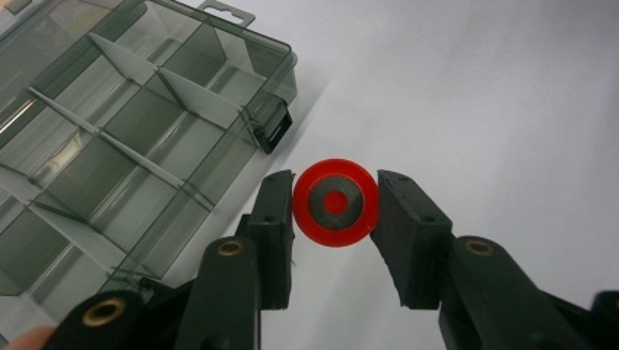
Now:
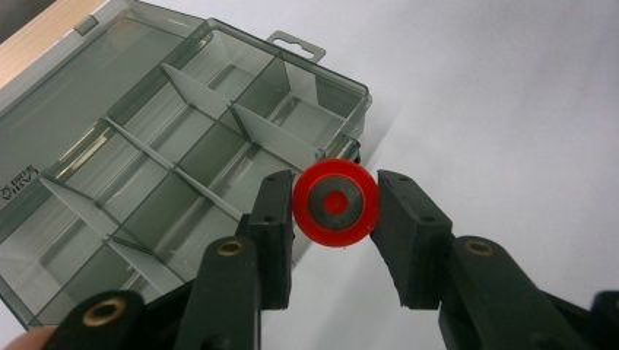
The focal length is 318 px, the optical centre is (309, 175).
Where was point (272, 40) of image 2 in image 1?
[203, 8]
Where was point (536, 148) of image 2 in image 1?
[461, 102]
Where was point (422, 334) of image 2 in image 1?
[350, 279]
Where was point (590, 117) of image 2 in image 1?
[510, 71]
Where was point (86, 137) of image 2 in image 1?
[7, 108]
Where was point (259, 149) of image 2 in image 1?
[196, 117]
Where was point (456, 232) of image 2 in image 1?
hidden
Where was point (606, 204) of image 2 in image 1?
[521, 149]
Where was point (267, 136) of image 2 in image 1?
[198, 100]
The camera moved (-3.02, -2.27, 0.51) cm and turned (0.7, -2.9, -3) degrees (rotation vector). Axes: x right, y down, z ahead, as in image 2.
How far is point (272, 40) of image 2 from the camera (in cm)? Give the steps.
In image 1: (203, 8)
Lens distortion: small
With the camera's turn undone = (203, 8) rotated by (-0.7, 2.9, 3) degrees = (230, 11)
Parallax in x = 230 - 272 = -42 px
Pixels from centre = 230 - 309 = -79 px
Depth = (focal length * move right - pixels from centre * move ahead) / parallax = (318 * (-3.02) - (-79) * 0.51) / (-42) = (-960.36 - (-40.29)) / (-42) = -920.07 / (-42) = 21.9 cm
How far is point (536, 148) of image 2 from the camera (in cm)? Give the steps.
In image 1: (461, 102)
Lens distortion: small
With the camera's turn undone = (461, 102) rotated by (-0.7, 2.9, 3) degrees = (484, 113)
Parallax in x = 484 - 536 = -52 px
Pixels from centre = 484 - 309 = 175 px
Depth = (focal length * move right - pixels from centre * move ahead) / parallax = (318 * (-3.02) - 175 * 0.51) / (-52) = (-960.36 - 89.25) / (-52) = -1049.61 / (-52) = 20.2 cm
